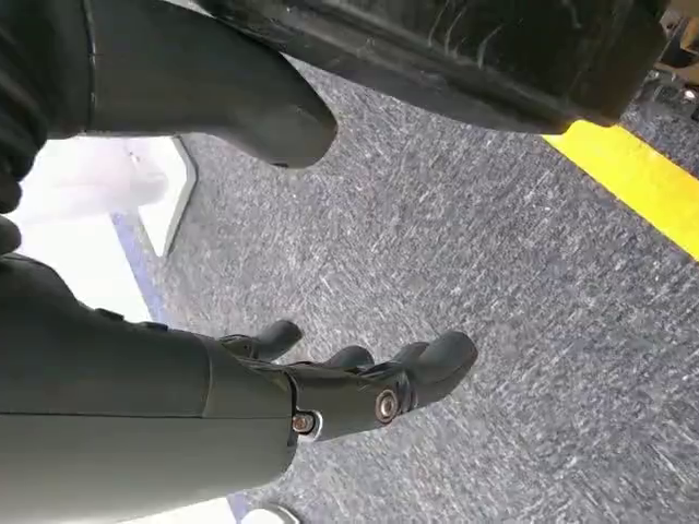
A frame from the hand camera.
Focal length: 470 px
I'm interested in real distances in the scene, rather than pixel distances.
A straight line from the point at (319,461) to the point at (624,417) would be 77 cm long.
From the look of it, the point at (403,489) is 100 cm from the camera.
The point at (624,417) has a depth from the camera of 68 cm.
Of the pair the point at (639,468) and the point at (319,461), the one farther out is the point at (319,461).
